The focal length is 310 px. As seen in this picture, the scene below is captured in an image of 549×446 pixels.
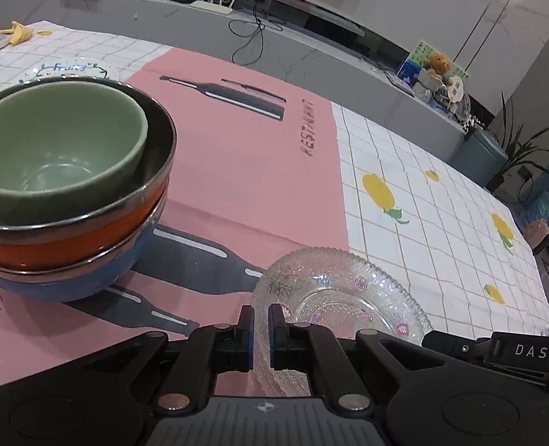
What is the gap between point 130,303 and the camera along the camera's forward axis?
6.54 inches

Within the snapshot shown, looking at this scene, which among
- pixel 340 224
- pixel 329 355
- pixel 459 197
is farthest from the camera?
pixel 459 197

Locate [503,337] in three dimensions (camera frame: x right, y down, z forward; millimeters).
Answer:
(129, 61, 127)

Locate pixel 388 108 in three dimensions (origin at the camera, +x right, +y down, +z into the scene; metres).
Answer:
(0.572, -0.577, 1.390)

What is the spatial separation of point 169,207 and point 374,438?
21.1 centimetres

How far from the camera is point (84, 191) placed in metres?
0.10

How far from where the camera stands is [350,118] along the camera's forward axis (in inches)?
19.11

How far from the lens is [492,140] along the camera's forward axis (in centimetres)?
125.8

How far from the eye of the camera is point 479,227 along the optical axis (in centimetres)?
43.0

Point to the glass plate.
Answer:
[340,289]

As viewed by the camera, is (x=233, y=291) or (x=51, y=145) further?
(x=233, y=291)

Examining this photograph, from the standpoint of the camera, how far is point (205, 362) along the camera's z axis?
2.95 inches

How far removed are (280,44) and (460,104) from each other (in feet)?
3.48

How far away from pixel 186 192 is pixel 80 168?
0.326 ft

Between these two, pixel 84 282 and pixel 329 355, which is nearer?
pixel 329 355

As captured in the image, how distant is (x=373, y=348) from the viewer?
83 mm

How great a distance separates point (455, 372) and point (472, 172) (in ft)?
5.36

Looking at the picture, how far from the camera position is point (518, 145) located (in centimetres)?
144.9
